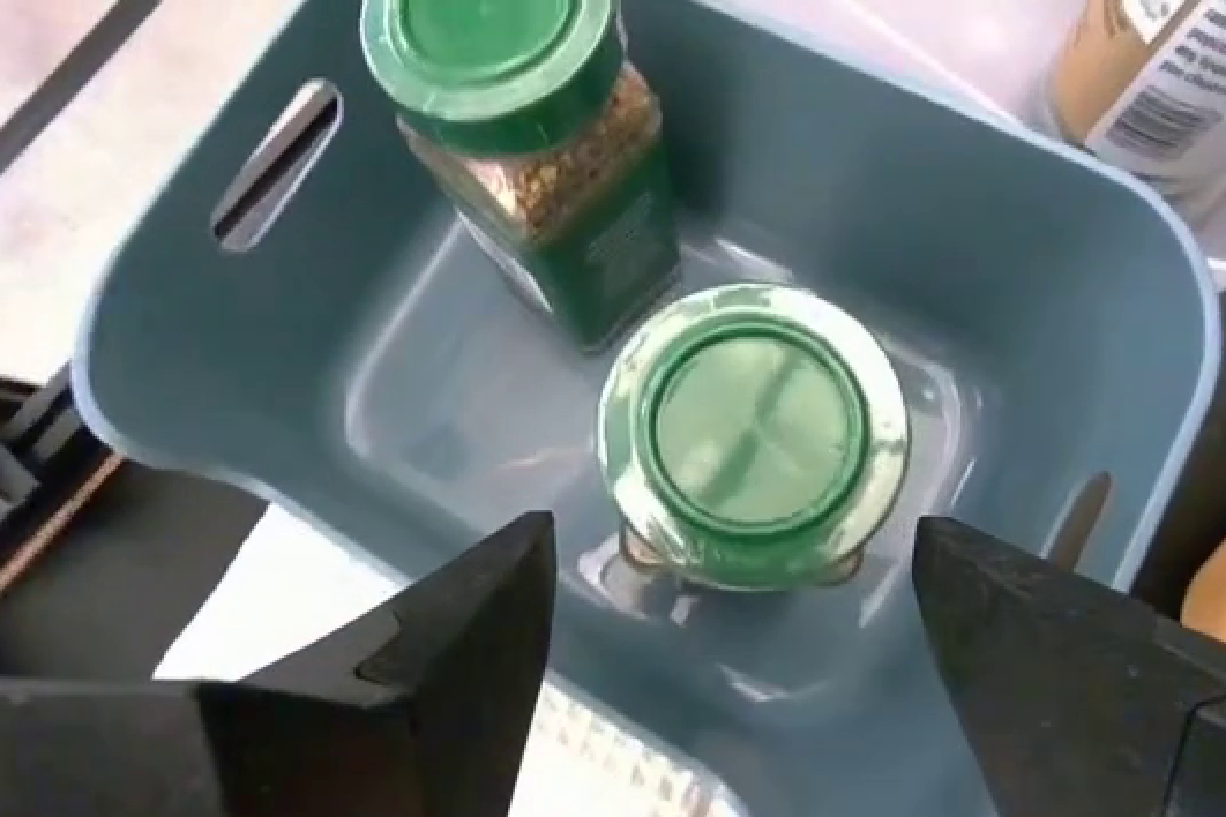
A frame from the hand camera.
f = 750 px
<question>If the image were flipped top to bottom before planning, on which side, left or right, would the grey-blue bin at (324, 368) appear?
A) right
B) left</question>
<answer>B)</answer>
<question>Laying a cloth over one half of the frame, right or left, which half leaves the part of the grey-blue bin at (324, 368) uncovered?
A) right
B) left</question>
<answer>A)</answer>
